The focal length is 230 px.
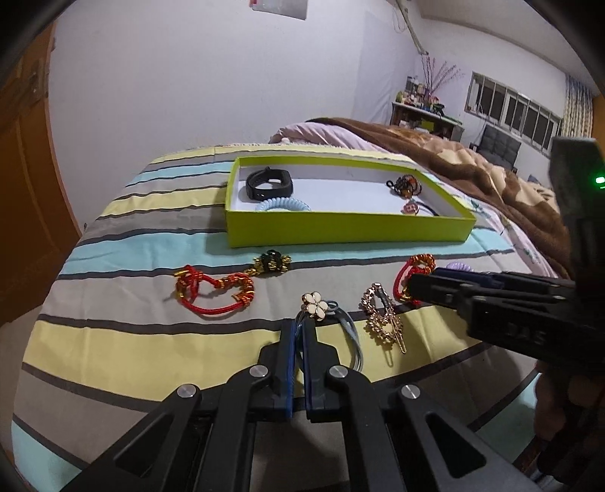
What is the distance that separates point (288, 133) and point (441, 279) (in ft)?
2.399

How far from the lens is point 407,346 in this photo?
135 mm

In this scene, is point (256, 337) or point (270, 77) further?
point (270, 77)

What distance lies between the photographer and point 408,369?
12.2 centimetres

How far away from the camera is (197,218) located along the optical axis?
21.8 cm

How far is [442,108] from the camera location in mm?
1719

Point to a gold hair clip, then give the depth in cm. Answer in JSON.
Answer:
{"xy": [382, 316], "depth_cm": 15.2}

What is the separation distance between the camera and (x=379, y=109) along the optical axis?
181.6cm

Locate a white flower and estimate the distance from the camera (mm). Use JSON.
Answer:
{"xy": [313, 304], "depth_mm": 129}

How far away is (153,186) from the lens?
0.273 meters

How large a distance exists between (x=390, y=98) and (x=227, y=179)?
7.981 feet

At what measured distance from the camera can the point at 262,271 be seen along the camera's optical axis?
171 millimetres

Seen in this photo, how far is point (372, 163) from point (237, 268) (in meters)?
0.260

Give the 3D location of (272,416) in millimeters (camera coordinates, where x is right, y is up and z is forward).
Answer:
(-9, -48, 62)

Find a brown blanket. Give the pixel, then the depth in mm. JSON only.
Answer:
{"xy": [472, 162], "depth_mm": 631}

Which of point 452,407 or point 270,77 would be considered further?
point 270,77

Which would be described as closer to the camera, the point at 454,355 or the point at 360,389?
the point at 360,389

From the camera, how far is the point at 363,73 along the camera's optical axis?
55.61 inches

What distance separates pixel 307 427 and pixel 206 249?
0.503 ft

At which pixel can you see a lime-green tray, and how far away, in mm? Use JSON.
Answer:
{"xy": [340, 229], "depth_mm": 193}

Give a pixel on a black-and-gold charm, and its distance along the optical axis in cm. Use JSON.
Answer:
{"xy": [270, 262], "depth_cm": 16.8}

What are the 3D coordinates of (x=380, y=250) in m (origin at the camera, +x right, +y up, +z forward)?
(0.074, 0.013, 0.206)
